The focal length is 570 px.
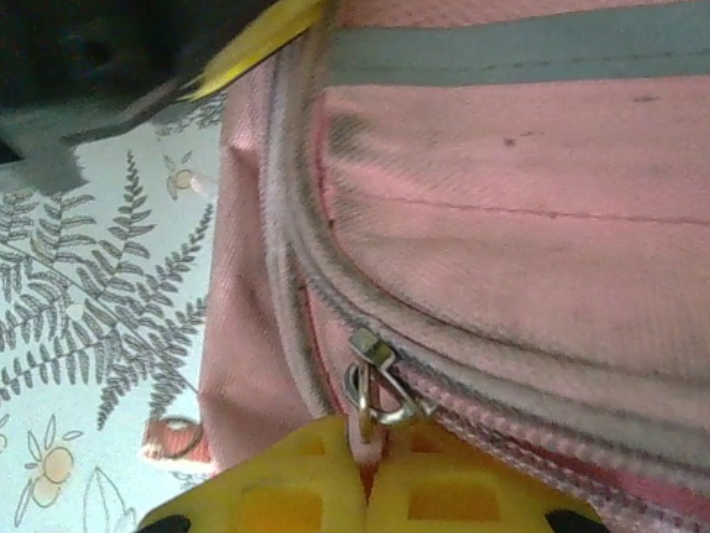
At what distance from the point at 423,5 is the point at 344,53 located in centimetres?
1.7

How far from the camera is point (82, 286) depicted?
0.650 feet

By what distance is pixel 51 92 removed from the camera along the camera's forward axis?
0.059 meters

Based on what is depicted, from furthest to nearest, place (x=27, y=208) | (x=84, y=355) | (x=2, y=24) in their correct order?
(x=27, y=208) > (x=84, y=355) > (x=2, y=24)

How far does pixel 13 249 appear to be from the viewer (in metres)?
0.210

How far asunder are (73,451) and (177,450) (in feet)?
0.117

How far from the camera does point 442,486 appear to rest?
2.88 inches

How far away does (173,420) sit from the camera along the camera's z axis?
17.6cm

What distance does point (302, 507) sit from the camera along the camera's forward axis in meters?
0.074

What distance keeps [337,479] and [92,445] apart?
0.136 metres

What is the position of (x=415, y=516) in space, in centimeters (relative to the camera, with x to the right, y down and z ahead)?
(0.7, 3.0, 7.1)

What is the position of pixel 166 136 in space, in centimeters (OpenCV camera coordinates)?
(-7.0, -4.8, 20.9)

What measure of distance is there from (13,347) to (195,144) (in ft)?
0.307

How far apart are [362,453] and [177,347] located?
0.118 m

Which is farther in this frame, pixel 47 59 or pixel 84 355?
pixel 84 355

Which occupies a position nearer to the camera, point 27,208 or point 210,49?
point 210,49

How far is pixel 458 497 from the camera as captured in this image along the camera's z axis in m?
0.074

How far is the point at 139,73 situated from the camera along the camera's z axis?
0.207ft

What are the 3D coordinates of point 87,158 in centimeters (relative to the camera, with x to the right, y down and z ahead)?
(-10.2, -4.1, 21.6)

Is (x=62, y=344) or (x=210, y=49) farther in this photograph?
(x=62, y=344)

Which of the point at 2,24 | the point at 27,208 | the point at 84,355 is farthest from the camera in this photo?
the point at 27,208

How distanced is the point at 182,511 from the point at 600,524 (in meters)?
0.046

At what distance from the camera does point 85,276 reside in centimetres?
19.9
